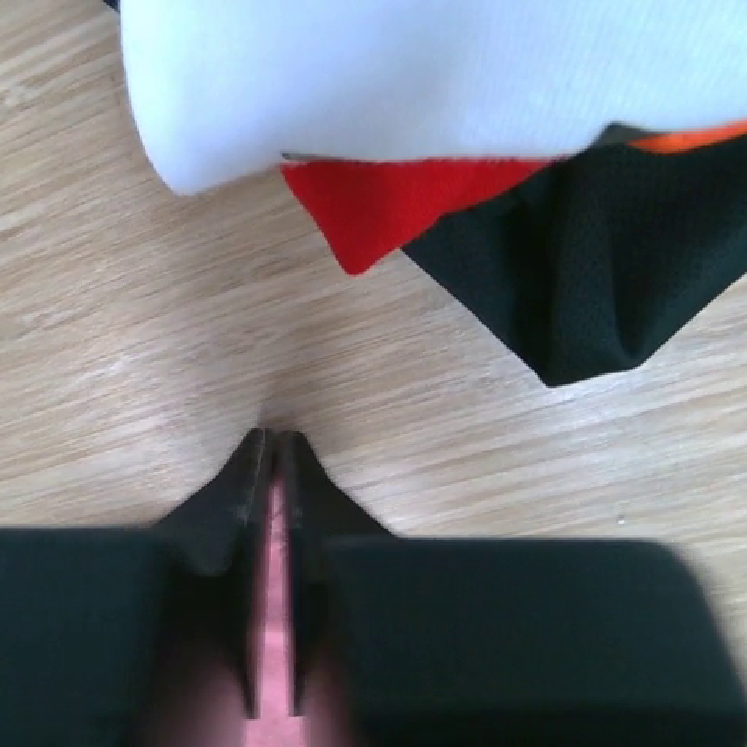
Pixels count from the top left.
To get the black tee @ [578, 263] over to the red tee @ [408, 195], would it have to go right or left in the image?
left

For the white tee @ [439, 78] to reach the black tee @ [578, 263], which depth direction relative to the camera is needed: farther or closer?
farther

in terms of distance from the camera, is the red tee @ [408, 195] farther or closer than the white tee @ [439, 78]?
farther

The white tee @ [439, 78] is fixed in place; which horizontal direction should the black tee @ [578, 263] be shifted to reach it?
left

